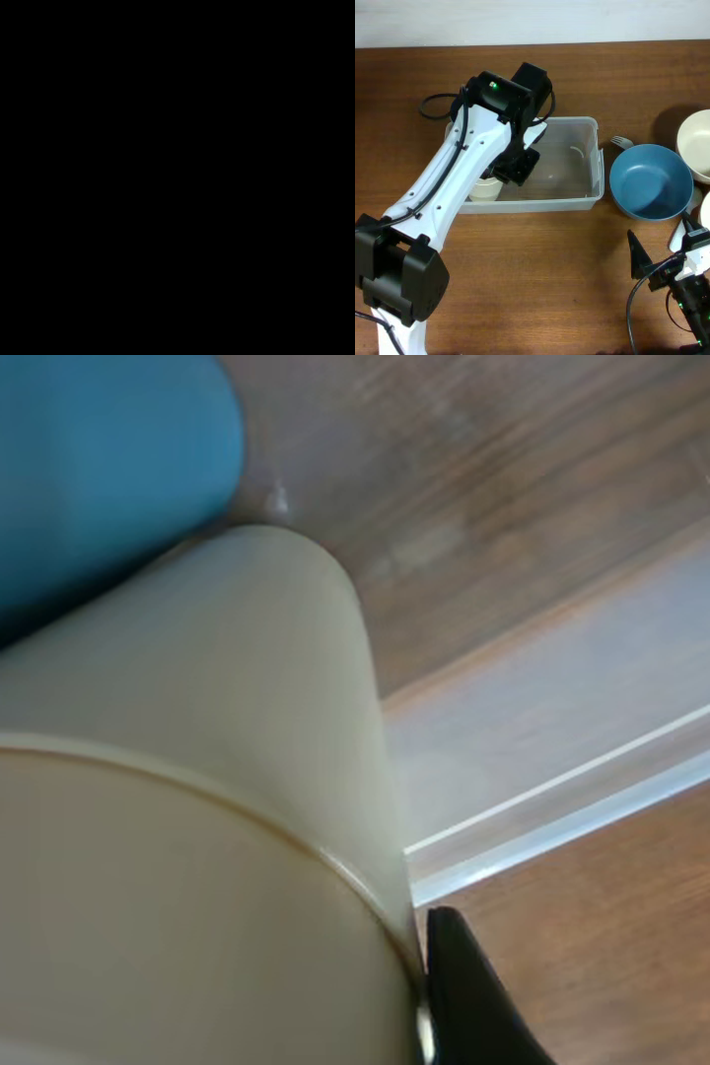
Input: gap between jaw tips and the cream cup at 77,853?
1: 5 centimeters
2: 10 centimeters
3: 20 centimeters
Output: 1
